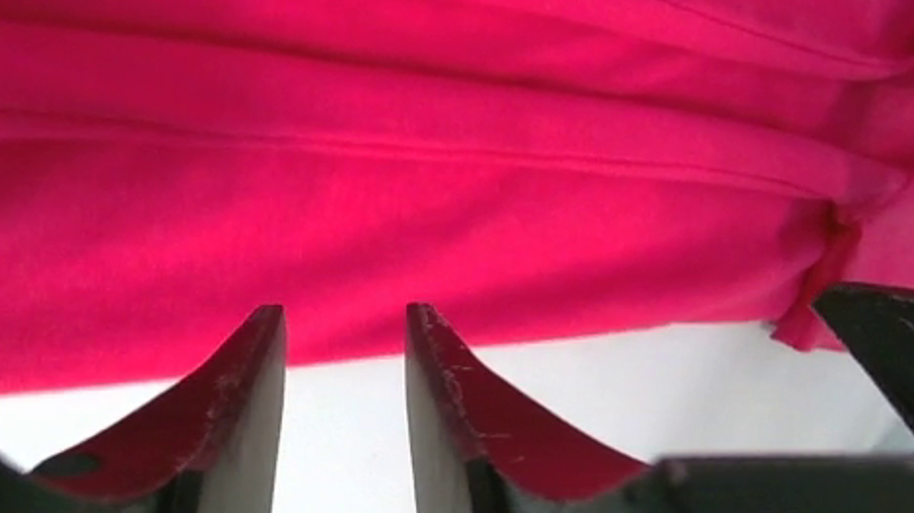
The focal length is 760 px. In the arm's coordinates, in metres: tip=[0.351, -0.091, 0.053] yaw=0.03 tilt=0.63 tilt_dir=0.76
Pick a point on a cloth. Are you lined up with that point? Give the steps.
Cloth: at (113, 57)
Going straight down, the gripper lands at: (262, 239)
Gap right in the picture ≈ -0.030 m
Gap up in the picture ≈ 0.049 m
Picture right, in the arm's axes = (cos(yaw), sin(yaw)) = (cos(0.03), sin(0.03)) = (1.000, 0.030)
Picture up, in the arm's axes = (-sin(yaw), cos(yaw)) = (-0.030, 1.000)
Move = gap right * picture right + gap up * picture up = -0.030 * (1.000, 0.030) + 0.049 * (-0.030, 1.000) = (-0.031, 0.048) m
Goal = tip + move = (0.351, -0.091) + (-0.031, 0.048) = (0.320, -0.043) m
Distance to move = sqrt((-0.031)^2 + 0.048^2) = 0.057 m
Lined up (within 0.02 m)? 0.057 >= 0.02, so no
